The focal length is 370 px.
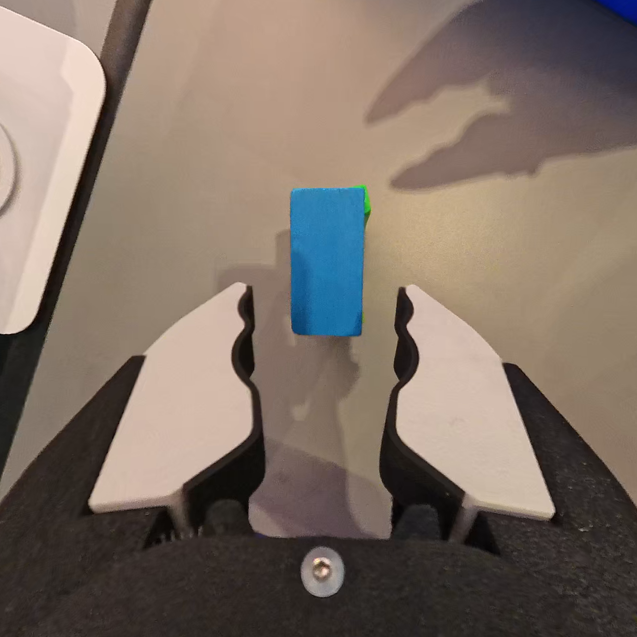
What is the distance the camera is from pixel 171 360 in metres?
0.09

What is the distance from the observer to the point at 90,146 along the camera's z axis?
0.28m

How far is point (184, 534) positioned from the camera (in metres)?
0.07

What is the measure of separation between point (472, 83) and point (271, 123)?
0.454 feet

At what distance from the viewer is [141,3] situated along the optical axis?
0.26 metres

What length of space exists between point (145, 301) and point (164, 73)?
164 millimetres

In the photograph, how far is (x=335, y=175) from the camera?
26.0 cm

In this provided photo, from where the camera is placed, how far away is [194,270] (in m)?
0.28

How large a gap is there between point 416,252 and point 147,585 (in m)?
0.25

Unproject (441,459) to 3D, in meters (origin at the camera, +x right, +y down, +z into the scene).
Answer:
(0.023, 0.026, 0.068)

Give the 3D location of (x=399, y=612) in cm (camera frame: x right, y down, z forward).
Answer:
(1.0, 3.6, 4.6)

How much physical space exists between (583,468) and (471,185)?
0.747 feet

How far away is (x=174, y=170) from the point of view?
0.888 feet

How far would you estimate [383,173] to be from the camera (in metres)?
0.26

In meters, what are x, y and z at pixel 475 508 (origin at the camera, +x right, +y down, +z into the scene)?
(0.026, 0.031, 0.062)

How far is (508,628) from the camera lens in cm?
4.5

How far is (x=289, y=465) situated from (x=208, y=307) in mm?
222
